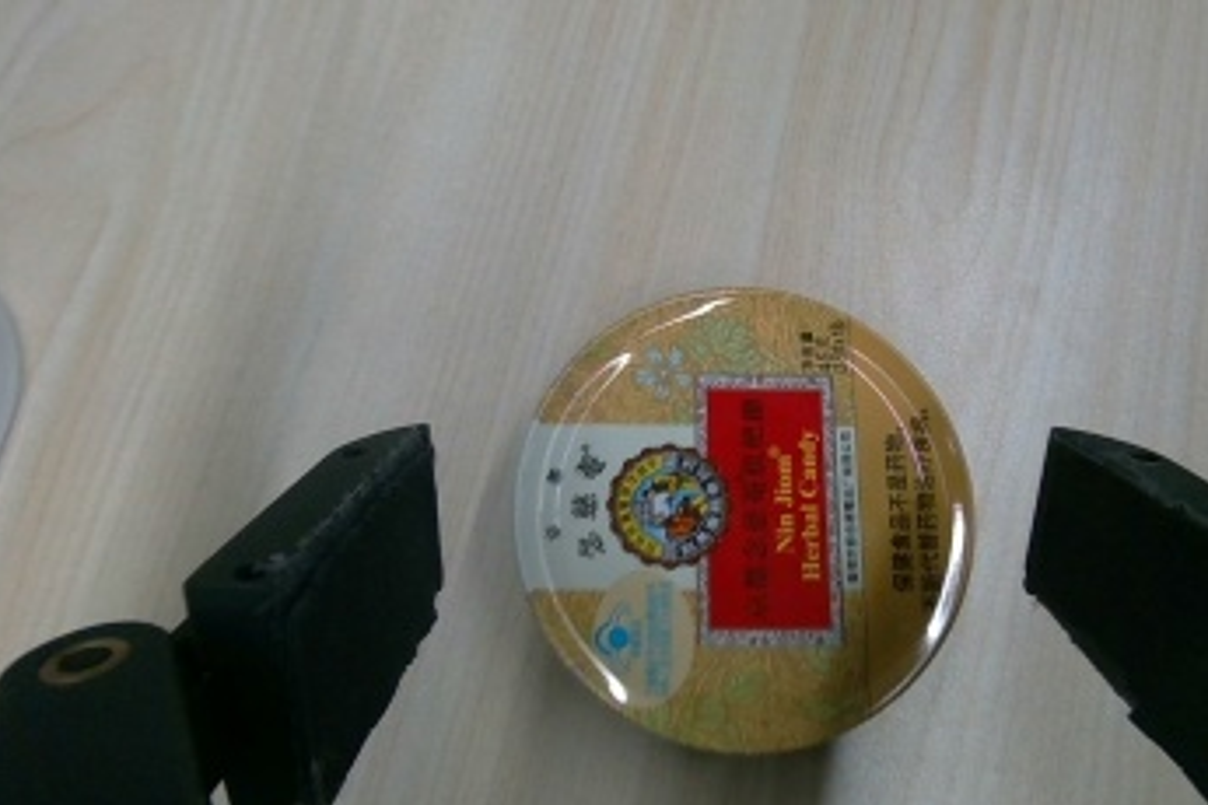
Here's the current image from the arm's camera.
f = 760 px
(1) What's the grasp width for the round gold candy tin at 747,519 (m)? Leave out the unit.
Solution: 0.069
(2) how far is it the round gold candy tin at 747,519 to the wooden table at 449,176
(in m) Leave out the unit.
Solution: 0.092
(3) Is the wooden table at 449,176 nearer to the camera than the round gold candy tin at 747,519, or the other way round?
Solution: round gold candy tin
